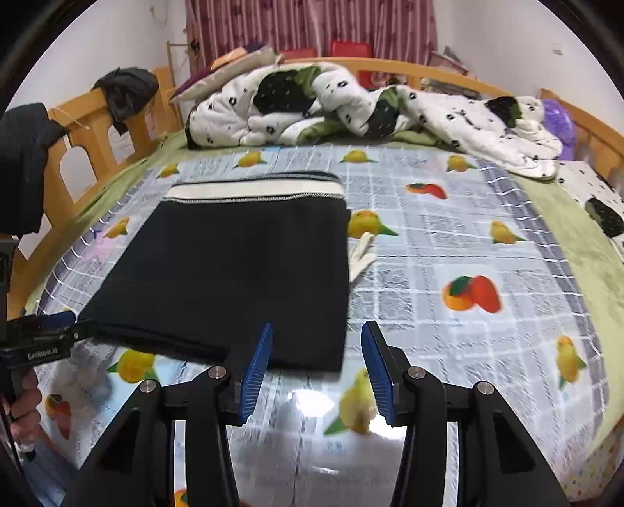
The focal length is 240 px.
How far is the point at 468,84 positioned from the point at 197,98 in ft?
3.680

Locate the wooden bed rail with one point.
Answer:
(429, 66)

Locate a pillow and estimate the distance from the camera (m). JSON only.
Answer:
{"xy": [230, 70], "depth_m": 0.514}

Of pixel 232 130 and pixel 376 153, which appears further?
pixel 232 130

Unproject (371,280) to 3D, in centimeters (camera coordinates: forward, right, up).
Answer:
(26.4, 6.1, -1.6)

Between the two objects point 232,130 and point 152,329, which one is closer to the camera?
point 152,329

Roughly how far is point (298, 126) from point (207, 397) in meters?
0.619

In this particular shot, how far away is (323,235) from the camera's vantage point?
24.0 cm

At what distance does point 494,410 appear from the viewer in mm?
50

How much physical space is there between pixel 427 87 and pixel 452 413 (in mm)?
2081

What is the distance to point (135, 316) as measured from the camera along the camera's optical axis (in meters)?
0.188

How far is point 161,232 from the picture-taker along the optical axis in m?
0.287

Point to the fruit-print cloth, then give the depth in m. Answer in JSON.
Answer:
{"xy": [449, 242], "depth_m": 0.300}

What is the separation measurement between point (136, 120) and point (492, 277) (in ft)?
4.020

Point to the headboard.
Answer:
(86, 129)

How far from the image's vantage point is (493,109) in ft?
2.082

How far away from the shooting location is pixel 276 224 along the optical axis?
0.851 feet

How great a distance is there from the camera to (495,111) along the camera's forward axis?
62.9 cm

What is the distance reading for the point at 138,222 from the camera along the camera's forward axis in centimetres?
38.9

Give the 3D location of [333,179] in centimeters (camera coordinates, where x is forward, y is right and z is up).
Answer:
(29.4, 2.2, 11.0)

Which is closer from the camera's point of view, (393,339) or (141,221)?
(393,339)
